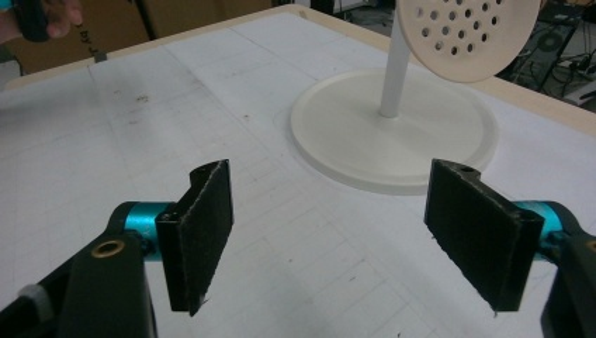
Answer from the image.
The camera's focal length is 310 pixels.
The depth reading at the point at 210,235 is 83 mm.
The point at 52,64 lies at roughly 1555 mm from the camera.
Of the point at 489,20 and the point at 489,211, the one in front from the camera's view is the point at 489,211.
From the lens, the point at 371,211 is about 243 mm away.
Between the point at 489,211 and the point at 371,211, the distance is 171 mm.
